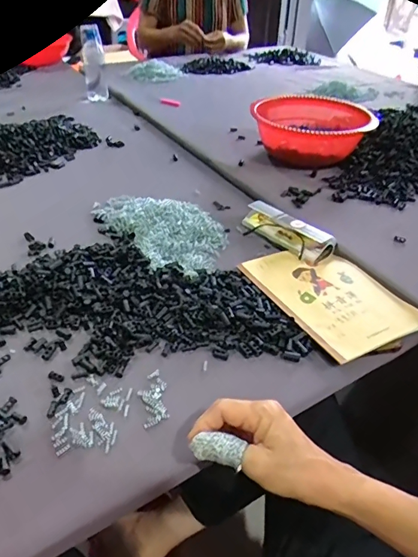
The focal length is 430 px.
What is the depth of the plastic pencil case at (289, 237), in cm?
64.7
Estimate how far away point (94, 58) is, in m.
1.16
